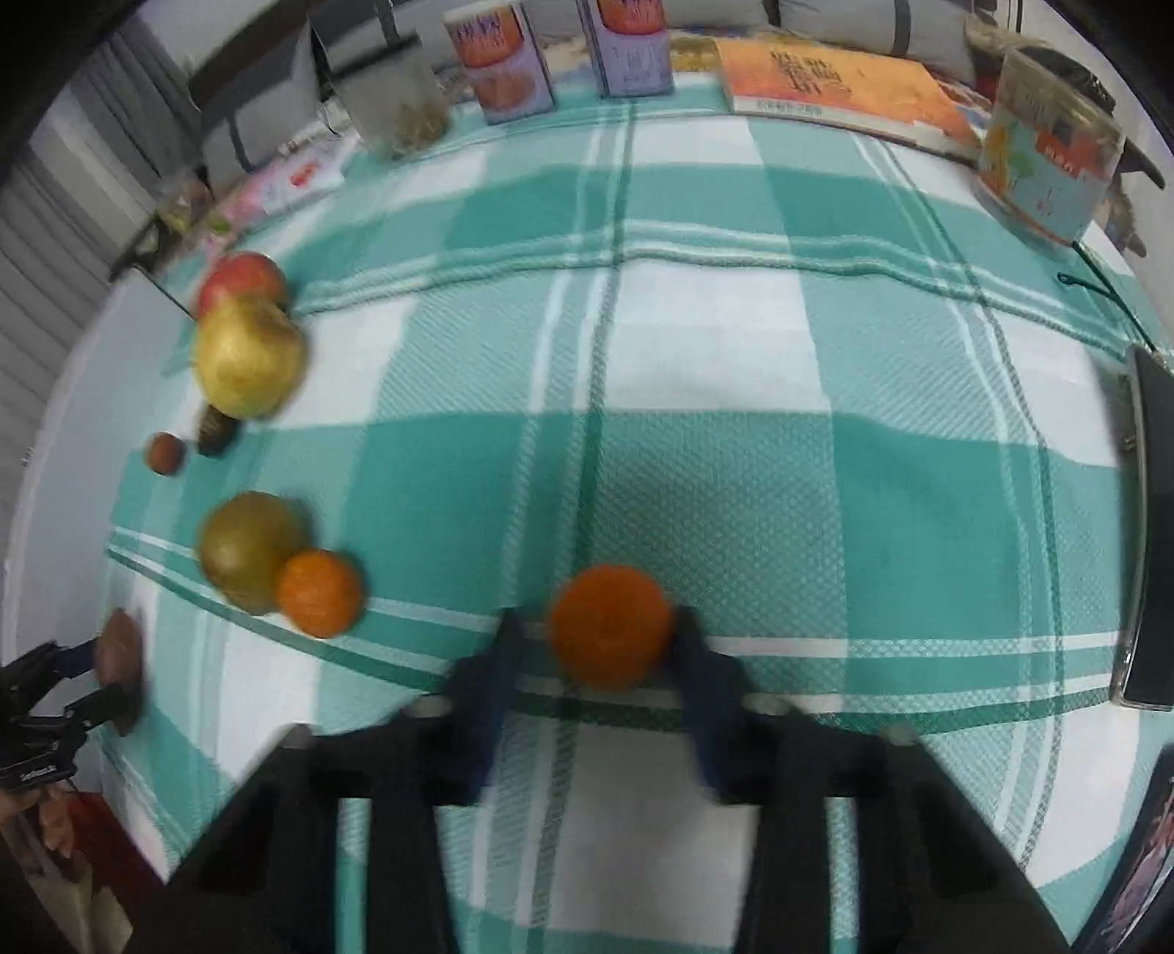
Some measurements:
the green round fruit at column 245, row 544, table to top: 1.7 inches.
